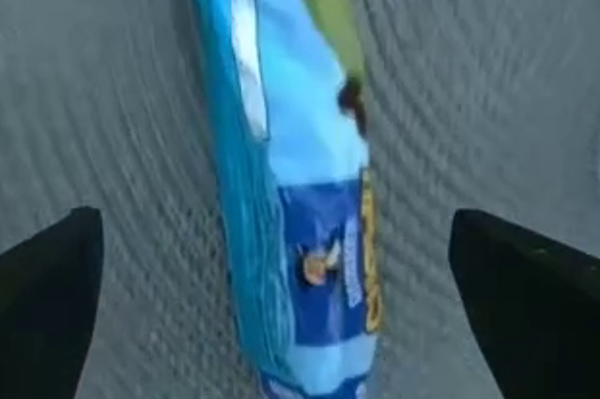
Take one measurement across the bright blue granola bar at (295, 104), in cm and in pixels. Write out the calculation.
Real size ~ 3.1 cm
Edge pixels: (209, 116), (366, 95)
Size in pixels = sqrt((366 - 209)**2 + (116 - 95)**2) = 158 px
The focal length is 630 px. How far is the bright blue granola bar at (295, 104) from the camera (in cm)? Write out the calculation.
Depth = focal length * real size / size in pixels = 630 * 3.1 / 158 = 12.4 cm
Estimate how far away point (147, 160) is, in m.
0.144
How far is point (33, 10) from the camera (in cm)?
14.3
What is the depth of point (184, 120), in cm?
14.5
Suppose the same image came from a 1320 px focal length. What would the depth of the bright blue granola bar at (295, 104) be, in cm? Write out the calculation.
Depth = focal length * real size / size in pixels = 1320 * 3.1 / 158 = 25.9 cm
